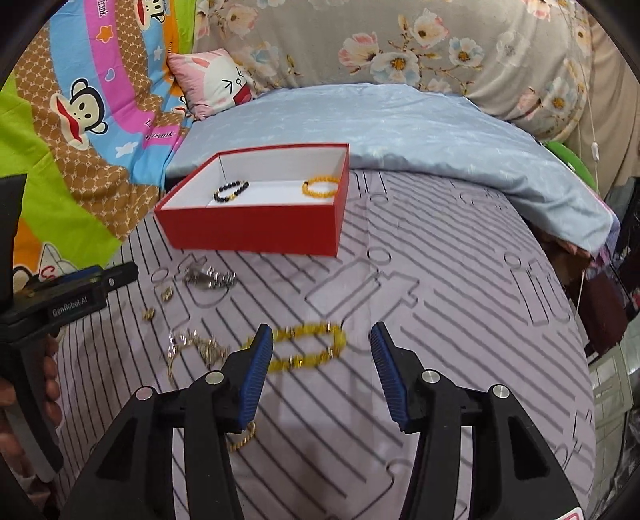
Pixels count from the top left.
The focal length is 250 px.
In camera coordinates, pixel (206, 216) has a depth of 24.5 centimetres.
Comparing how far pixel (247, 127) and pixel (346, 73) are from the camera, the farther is pixel (346, 73).
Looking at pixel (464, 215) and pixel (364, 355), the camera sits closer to pixel (364, 355).
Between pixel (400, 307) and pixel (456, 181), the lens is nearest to pixel (400, 307).
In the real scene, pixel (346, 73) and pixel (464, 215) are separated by 97.4 centimetres, point to point.
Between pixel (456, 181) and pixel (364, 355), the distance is 35.6 centimetres.
